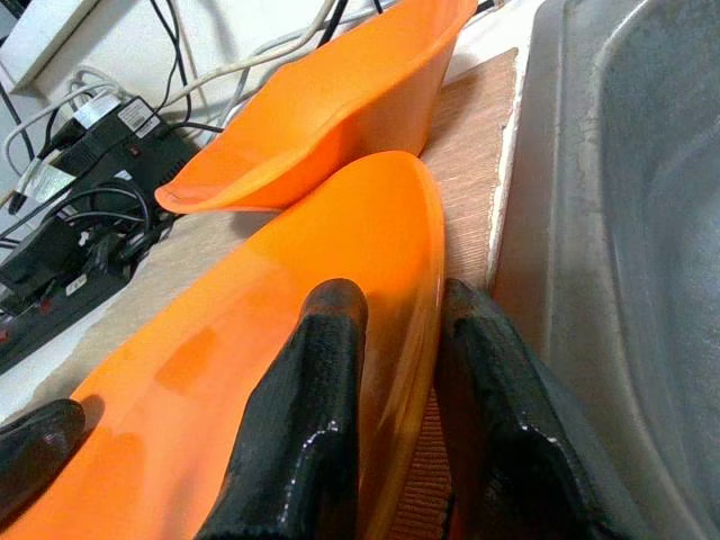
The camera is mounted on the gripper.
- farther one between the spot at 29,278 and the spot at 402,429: The spot at 29,278.
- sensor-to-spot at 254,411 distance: 6.5 centimetres.
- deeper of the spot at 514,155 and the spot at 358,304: The spot at 514,155.
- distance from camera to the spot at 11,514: 20.2 centimetres.
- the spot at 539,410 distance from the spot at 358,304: 3.6 centimetres.
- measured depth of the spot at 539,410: 6.2 centimetres.
